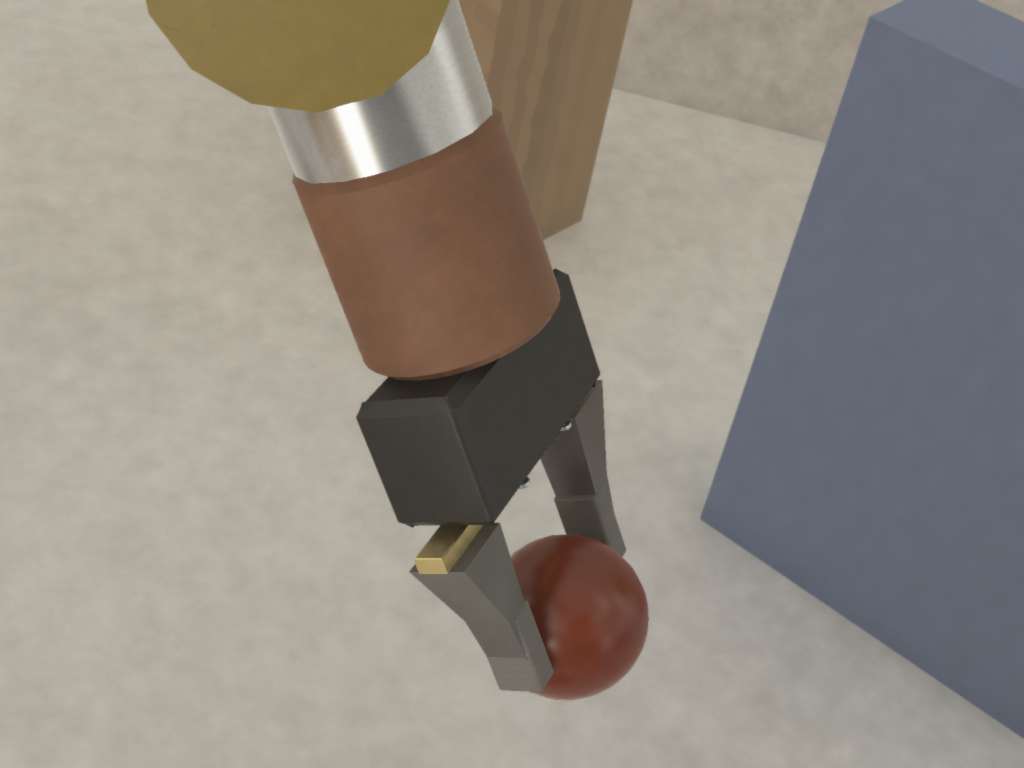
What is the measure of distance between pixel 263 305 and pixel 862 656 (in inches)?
48.19

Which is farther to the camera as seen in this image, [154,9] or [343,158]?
[343,158]

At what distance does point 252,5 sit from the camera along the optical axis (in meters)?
0.398

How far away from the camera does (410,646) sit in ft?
7.312

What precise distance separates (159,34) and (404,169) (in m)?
3.294

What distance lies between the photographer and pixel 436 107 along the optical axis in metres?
0.427

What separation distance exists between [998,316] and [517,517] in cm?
83.3

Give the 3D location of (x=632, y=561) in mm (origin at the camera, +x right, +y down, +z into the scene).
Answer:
(192, 283, 2445)

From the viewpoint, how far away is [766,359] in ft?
7.616

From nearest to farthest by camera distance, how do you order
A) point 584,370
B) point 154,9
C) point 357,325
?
point 154,9 → point 357,325 → point 584,370

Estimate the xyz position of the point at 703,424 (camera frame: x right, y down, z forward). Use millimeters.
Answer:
(343, 73, 2750)

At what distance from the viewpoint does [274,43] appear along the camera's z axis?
40.5 centimetres

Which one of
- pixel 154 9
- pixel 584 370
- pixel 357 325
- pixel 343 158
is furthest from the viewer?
pixel 584 370

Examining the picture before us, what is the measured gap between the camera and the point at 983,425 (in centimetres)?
211.8

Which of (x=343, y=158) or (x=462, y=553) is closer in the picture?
(x=343, y=158)

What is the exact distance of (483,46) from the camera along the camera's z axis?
2645mm

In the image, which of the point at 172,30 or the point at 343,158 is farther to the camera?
the point at 343,158

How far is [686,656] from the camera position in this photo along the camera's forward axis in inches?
90.75

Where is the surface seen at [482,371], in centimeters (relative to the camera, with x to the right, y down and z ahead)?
(-0.9, -0.4, 45.9)

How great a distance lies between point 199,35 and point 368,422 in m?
0.123

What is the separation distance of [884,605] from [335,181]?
206.2 cm

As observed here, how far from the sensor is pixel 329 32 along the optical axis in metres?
0.403

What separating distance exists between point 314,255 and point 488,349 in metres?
2.542
